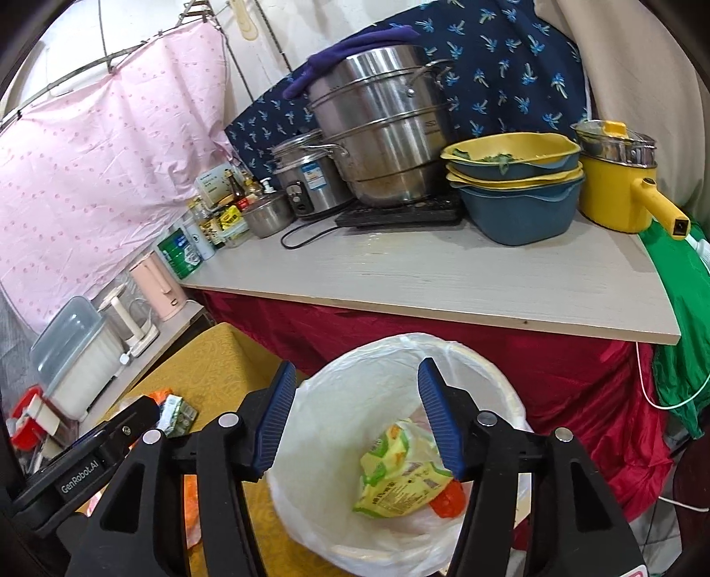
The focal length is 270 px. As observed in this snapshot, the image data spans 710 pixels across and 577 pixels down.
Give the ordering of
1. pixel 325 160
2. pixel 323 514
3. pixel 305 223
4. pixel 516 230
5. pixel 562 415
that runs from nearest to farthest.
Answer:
pixel 323 514 < pixel 516 230 < pixel 562 415 < pixel 325 160 < pixel 305 223

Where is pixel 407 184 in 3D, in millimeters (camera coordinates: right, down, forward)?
(94, -214, 481)

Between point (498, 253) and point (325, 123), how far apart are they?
399 millimetres

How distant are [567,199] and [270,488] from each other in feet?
1.634

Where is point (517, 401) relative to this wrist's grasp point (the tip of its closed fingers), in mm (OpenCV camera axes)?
(141, 56, 72)

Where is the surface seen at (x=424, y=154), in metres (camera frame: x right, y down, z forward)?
(0.123, -0.262, 0.443)

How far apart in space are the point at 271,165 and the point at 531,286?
120.6cm

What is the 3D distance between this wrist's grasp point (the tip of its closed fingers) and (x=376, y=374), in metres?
0.221

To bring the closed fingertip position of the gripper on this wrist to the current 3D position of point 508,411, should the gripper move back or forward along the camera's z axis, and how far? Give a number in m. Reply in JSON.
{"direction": "forward", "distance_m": 0.074}

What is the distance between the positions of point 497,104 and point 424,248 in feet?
1.730

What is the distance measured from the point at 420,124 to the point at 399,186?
0.129 m

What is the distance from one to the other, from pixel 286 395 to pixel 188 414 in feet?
1.173

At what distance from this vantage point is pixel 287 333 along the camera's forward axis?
828 millimetres

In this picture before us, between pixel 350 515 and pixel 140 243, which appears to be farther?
pixel 140 243

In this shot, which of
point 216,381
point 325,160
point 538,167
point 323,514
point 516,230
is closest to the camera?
point 323,514

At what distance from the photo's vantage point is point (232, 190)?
108.9 cm

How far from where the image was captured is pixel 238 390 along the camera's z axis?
377mm

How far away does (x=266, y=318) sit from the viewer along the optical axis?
800 mm

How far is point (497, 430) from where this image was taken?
0.068 m

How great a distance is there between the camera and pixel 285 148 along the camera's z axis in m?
0.683

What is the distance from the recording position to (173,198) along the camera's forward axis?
0.961m

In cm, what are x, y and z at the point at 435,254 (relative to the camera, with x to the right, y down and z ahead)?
(12.4, -7.0, 42.2)

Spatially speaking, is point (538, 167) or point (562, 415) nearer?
point (538, 167)

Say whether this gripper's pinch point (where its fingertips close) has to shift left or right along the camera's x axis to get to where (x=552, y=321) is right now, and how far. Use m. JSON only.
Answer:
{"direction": "right", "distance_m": 0.205}

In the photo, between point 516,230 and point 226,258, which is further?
point 226,258

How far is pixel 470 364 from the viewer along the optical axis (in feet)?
0.875

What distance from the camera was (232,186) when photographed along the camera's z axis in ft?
3.539
